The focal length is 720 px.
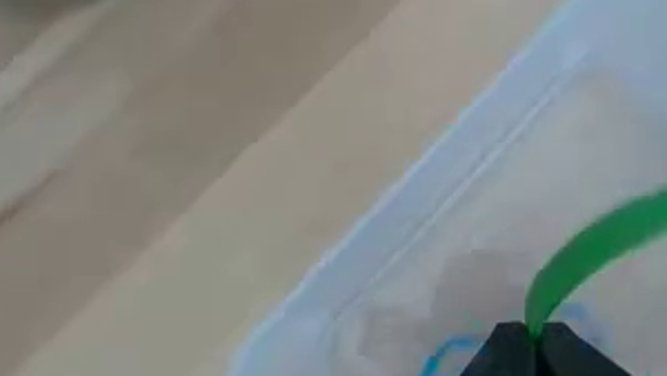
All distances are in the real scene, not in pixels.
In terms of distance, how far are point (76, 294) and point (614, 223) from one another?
0.724 ft

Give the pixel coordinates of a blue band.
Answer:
(452, 363)

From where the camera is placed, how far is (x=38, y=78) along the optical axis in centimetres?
32.1

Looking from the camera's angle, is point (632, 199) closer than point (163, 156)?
Yes

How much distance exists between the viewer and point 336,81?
0.302 meters

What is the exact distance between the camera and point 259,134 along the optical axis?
304mm

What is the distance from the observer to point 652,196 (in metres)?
0.277

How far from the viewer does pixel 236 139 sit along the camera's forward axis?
306mm

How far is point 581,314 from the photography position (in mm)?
276

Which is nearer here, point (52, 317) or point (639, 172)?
point (639, 172)

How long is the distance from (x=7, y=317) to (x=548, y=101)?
23.7 cm

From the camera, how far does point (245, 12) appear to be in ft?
1.020

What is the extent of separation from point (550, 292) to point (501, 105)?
0.258 feet

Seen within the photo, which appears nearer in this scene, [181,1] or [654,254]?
[654,254]

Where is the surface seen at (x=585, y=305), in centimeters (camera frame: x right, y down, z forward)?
(10.2, 4.7, 27.6)

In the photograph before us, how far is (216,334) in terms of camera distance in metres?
0.298

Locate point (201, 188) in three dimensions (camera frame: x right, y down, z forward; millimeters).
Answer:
(-52, 0, 306)

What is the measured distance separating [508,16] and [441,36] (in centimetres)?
2.9
